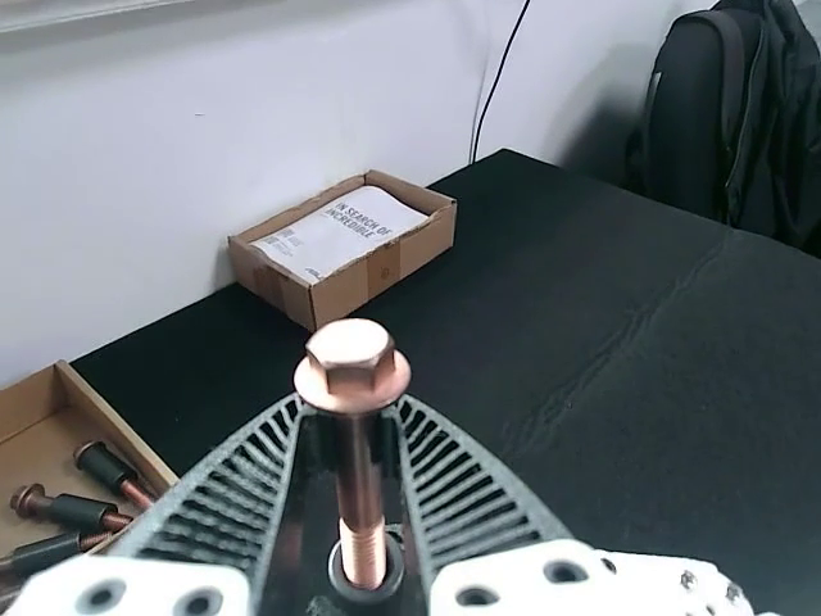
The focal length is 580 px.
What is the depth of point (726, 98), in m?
0.823
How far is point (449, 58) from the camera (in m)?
0.612
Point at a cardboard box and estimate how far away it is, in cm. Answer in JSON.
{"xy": [314, 304], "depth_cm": 44.0}
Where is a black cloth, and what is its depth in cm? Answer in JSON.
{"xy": [622, 343], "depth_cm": 48.3}
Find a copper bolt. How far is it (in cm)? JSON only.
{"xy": [354, 372], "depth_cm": 11.2}
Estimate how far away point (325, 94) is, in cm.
50.8
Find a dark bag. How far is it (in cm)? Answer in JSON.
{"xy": [725, 146], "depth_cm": 84.2}
